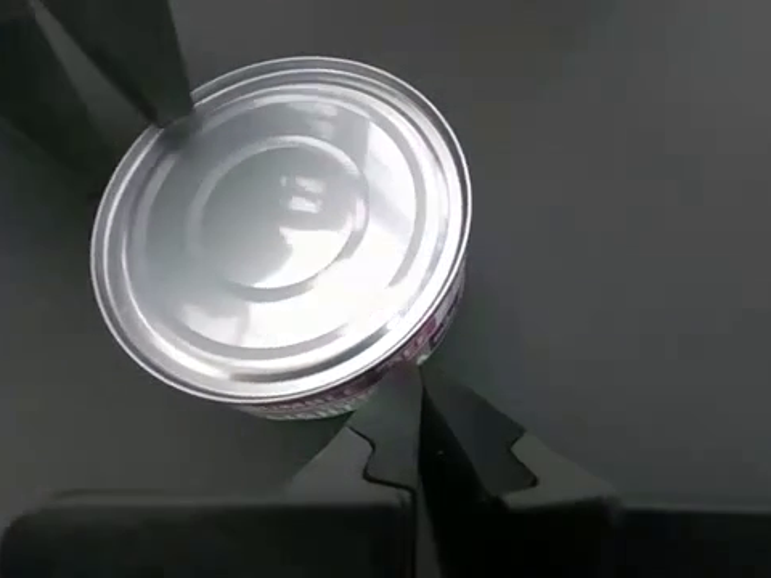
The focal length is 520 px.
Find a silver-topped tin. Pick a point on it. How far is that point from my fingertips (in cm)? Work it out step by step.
Where the fingertips would meet: pixel (422, 381), depth ≈ 10.9 cm
Silver-topped tin: pixel (281, 225), depth ≈ 11.6 cm
Forward = object depth - fingertip depth = 11.6 - 10.9 = 0.7 cm
Right of the fingertips ≈ -3.1 cm
Down from the fingertips ≈ -3.3 cm
Straight-line distance = sqrt(forward^2 + right^2 + down^2) = sqrt(0.7^2 + (-3.1)^2 + (-3.3)^2) = 4.6 cm
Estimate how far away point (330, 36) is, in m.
0.18
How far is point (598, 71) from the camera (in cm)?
16.0
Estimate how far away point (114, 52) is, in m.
0.11
